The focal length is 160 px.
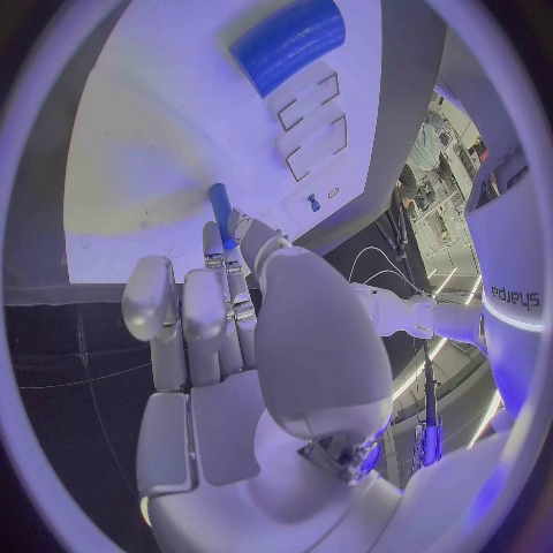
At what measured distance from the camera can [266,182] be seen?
169mm

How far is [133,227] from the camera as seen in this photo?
0.391 ft

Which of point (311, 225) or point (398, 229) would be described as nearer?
point (311, 225)

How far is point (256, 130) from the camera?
0.361 ft

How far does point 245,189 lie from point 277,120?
0.071 meters

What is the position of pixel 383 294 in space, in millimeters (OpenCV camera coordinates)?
(309, 41, 362)

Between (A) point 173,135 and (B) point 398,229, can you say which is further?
(B) point 398,229

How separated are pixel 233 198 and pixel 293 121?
0.306ft

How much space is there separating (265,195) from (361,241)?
2.122 feet

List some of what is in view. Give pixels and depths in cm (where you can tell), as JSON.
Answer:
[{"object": "white board", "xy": [173, 149], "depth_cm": 8.9}, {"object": "thin blue pin", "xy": [220, 213], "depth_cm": 12.7}, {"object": "thick blue cylinder", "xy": [288, 40]}, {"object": "small blue peg", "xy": [313, 204], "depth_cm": 21.6}]

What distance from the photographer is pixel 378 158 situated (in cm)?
21.0

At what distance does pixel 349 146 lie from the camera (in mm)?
163

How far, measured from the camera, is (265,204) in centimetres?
20.3

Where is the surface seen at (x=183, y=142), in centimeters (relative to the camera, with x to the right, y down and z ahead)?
(-6.5, -8.0, 8.9)

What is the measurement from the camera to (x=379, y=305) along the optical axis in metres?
0.347

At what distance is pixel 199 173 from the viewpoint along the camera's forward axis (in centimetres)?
11.9

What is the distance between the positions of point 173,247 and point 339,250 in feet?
2.225

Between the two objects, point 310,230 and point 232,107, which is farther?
point 310,230
